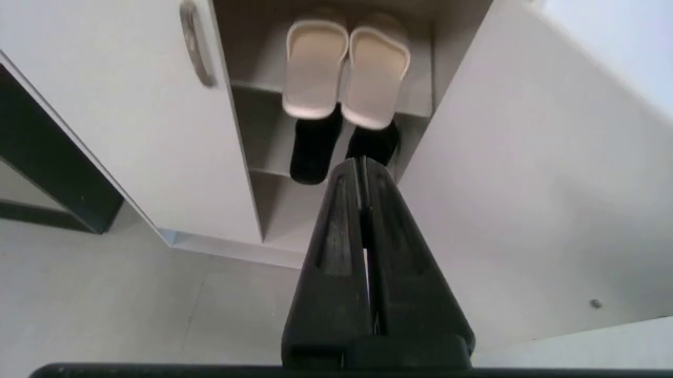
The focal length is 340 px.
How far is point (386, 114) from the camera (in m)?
0.502
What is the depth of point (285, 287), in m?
0.981
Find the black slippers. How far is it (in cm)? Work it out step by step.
Position in the image: (313, 154)
Edge pixels: (295, 141), (334, 145)
Span in the image = sqrt((334 - 295)^2 + (145 - 141)^2) = 39 px
Physical span: about 8.6 cm
Distance = focal length * physical span / span in the image = 340 * 8.6 / 39 = 75.0 cm
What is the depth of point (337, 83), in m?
0.539
